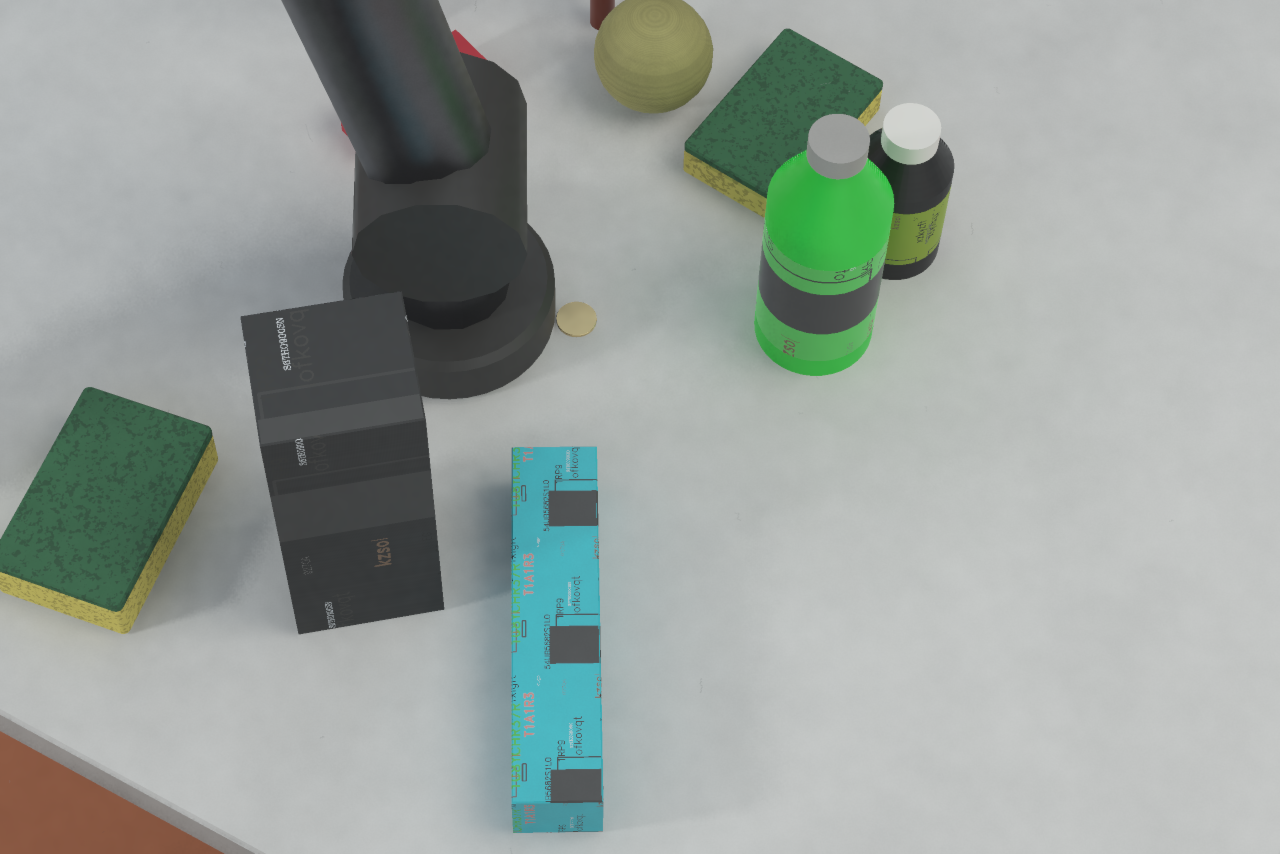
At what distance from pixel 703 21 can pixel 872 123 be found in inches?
4.47

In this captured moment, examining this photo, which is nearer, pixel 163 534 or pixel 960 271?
pixel 163 534

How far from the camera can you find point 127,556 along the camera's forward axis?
1329 mm

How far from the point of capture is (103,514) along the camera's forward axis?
1.341 metres

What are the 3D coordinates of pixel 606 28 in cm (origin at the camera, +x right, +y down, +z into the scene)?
(-1.8, -22.0, 147.7)

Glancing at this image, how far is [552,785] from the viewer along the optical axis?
1.264 metres

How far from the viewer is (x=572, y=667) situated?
4.251 ft

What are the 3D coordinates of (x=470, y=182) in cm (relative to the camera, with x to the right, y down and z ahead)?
(-8.2, -11.8, 128.7)

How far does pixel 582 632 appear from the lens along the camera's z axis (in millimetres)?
1305

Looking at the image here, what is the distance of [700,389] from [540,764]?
0.249 m

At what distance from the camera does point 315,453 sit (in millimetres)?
1196

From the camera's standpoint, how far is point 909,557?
137.3cm

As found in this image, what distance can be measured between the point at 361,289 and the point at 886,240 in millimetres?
278

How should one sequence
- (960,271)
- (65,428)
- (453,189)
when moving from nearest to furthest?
(453,189) < (65,428) < (960,271)

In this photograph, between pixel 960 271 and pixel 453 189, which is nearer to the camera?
pixel 453 189

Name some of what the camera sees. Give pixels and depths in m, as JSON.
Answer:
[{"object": "box", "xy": [556, 642], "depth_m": 1.302}, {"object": "bottle", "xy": [913, 186], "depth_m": 1.393}]

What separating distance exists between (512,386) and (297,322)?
0.741ft

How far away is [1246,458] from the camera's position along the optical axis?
1.407m
